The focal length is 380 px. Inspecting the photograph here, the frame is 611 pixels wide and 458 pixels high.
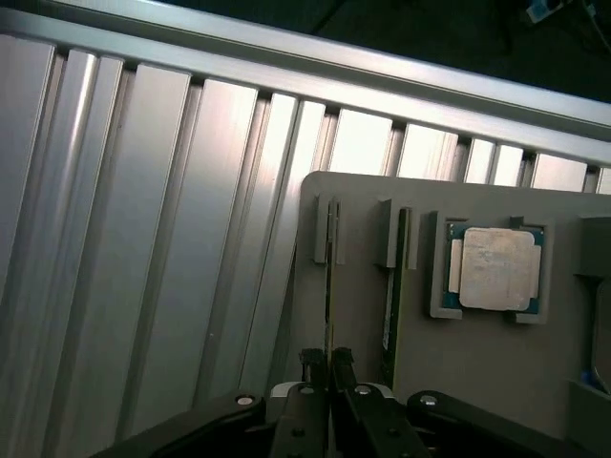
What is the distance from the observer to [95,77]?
21.4 centimetres

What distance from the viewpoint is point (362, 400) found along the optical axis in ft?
0.330

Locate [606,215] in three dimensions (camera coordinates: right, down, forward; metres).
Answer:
(0.173, -0.011, 0.213)

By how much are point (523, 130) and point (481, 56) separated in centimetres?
101.3

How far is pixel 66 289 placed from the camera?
214 mm

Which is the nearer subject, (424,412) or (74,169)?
(424,412)

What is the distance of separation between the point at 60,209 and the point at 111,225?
31 millimetres

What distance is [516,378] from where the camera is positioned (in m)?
0.209

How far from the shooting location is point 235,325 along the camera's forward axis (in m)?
0.216

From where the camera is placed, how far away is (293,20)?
102.3cm

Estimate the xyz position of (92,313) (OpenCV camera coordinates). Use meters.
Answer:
(-0.122, 0.046, 0.214)

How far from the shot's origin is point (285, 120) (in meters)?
0.217

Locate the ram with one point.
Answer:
[330, 285]

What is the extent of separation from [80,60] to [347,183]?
168 mm

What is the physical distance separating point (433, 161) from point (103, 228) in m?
0.194

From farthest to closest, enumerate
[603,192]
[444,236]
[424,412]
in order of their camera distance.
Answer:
[603,192], [444,236], [424,412]

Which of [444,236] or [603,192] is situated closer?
[444,236]

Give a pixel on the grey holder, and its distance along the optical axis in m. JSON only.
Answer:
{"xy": [477, 383], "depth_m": 0.209}

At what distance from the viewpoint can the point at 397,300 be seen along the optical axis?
0.602 feet
